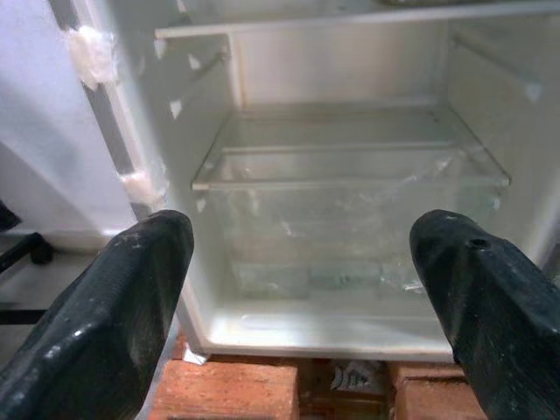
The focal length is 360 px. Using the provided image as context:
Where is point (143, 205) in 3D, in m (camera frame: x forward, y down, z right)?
(0.358, -0.003, -0.139)

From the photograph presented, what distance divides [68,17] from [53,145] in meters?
0.708

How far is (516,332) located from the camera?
6.0cm

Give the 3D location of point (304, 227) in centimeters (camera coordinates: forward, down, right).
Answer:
(48.3, 2.5, 2.8)

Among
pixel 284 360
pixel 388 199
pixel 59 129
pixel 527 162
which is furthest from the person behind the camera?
pixel 59 129

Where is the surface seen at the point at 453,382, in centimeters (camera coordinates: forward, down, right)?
(48.8, 23.9, 23.4)

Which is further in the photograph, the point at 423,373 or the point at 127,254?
the point at 423,373

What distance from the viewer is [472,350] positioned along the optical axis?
0.242ft

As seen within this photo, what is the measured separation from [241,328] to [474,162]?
388mm

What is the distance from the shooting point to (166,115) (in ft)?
1.220

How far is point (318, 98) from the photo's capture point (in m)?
0.621

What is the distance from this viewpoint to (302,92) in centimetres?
61.8

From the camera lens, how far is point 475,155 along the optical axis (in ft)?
1.472

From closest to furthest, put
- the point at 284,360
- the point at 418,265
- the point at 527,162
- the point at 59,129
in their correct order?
1. the point at 418,265
2. the point at 527,162
3. the point at 284,360
4. the point at 59,129

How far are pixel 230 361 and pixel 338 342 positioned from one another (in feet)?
0.550

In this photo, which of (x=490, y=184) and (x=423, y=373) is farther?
(x=423, y=373)

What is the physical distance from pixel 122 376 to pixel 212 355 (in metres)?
0.531

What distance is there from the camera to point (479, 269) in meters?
0.070

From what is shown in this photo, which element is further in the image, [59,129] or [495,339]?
[59,129]

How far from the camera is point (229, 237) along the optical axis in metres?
0.508

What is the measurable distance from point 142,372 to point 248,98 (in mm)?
607

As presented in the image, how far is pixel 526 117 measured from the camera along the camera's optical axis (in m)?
0.367

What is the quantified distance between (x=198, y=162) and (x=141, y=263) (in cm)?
40.9
